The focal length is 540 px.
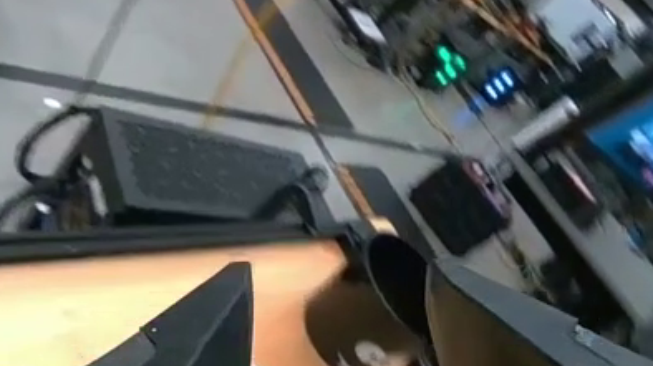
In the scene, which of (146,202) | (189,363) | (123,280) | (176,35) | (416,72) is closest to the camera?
(189,363)

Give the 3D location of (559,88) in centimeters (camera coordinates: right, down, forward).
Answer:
(197.0, -80.3, 474.1)

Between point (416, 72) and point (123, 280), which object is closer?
point (123, 280)

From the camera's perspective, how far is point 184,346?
67 millimetres

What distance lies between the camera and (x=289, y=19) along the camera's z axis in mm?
3850

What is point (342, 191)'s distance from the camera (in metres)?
2.809

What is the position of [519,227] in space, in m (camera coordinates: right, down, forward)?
(1.332, 0.313, 3.830)

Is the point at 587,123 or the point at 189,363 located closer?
the point at 189,363

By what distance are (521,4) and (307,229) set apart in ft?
14.983

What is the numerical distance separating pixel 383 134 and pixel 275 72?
934mm

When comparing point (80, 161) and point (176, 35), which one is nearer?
point (80, 161)

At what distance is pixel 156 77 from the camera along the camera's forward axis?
2.273 meters

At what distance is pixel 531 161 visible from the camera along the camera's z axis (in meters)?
1.319

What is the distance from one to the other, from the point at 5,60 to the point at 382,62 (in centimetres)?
335.6

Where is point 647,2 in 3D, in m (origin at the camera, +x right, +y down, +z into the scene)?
(2.703, -1.529, 4.770)

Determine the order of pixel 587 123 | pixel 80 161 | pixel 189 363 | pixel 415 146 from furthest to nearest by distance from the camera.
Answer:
pixel 415 146, pixel 587 123, pixel 80 161, pixel 189 363

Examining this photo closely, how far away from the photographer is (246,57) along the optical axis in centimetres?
302.1

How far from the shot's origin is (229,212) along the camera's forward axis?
43.13 inches

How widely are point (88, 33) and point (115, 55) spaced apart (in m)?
0.131

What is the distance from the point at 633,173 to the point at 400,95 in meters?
3.314

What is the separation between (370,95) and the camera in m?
4.055

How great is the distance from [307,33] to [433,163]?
1.327 metres

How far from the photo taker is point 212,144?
1.210m
